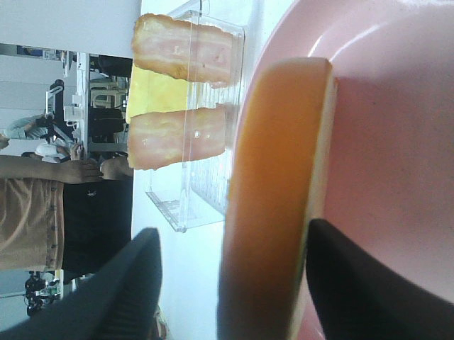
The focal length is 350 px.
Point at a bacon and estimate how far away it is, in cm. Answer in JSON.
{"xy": [164, 42], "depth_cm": 26.8}
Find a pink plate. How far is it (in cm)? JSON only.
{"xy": [388, 49], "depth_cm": 16.7}
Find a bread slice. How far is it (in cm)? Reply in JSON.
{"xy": [278, 183], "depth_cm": 10.0}
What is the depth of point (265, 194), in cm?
10.0
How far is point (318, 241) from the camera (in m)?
0.107
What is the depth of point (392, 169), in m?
0.165
